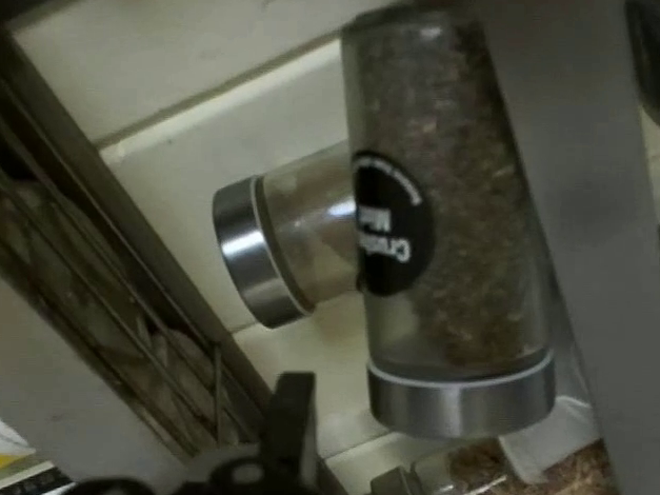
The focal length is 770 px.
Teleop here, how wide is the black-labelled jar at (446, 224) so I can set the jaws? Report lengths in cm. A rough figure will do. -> 4 centimeters
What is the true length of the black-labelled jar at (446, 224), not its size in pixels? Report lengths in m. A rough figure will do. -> 0.09 meters
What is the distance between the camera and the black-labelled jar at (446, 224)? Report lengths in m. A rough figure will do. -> 0.16 meters
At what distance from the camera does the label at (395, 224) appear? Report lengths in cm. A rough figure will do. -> 16 centimeters
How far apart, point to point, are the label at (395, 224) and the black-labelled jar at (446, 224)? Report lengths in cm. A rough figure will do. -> 1 centimeter
